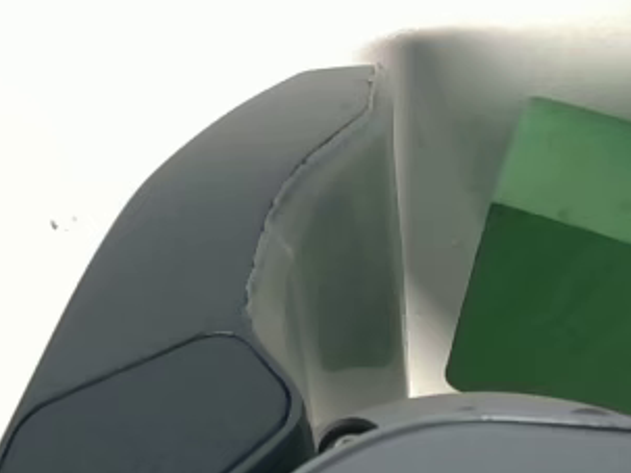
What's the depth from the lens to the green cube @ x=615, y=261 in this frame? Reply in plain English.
Seen from the camera, the green cube @ x=615, y=261 lies at a depth of 11.6 cm.

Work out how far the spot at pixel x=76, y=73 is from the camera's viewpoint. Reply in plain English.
The distance from the camera to the spot at pixel x=76, y=73 comes out to 18.9 cm.

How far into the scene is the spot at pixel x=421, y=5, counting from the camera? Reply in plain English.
The distance from the camera to the spot at pixel x=421, y=5 comes out to 14.8 cm.

